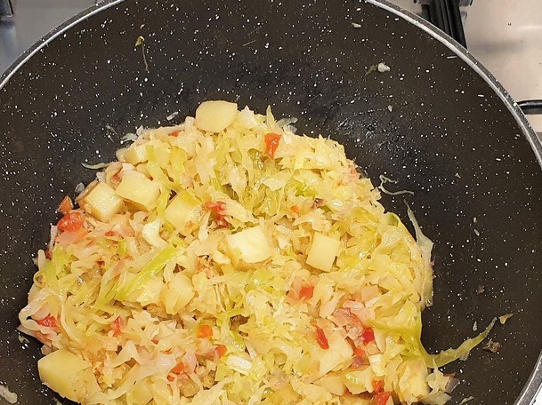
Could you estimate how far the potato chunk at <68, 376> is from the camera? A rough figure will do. The range from the camera to the potato chunk at <68, 376> is 41 cm.
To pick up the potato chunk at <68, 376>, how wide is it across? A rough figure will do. The breadth of the potato chunk at <68, 376> is about 2 cm.
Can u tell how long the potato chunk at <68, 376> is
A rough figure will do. The maximum extent of the potato chunk at <68, 376> is roughly 3 cm.
